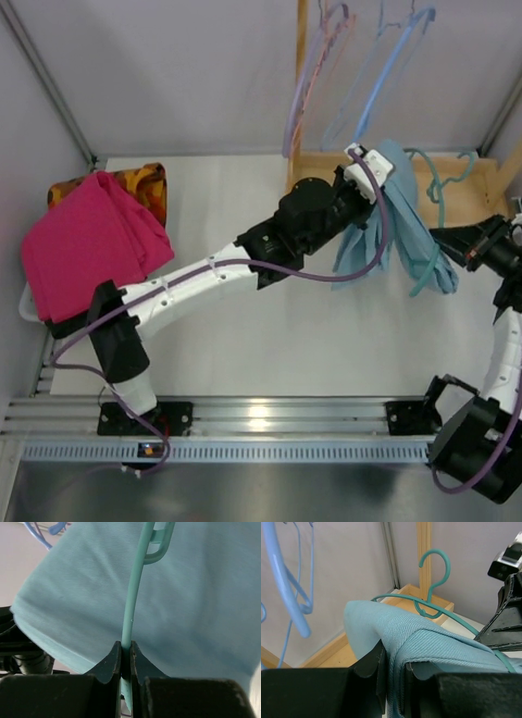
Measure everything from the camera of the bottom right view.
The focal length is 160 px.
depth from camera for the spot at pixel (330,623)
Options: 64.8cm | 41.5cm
64.8cm
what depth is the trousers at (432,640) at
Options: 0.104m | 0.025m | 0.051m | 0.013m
0.104m
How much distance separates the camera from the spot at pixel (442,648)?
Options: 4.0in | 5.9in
4.0in
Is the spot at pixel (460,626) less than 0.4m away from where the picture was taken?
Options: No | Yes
No
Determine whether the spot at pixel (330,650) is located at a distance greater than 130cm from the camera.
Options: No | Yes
No
